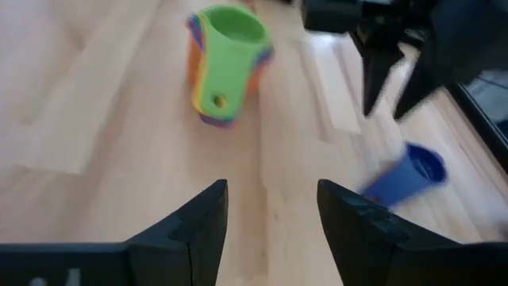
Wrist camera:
How much reach is still needed along the approach axis to get level with the dark blue cup @ x=417, y=173 (cm)?
Answer:
Estimated 15.1 cm.
sideways offset the dark blue cup @ x=417, y=173 vs gripper
(Unit: cm)
Answer:
About 16.6 cm right, I think.
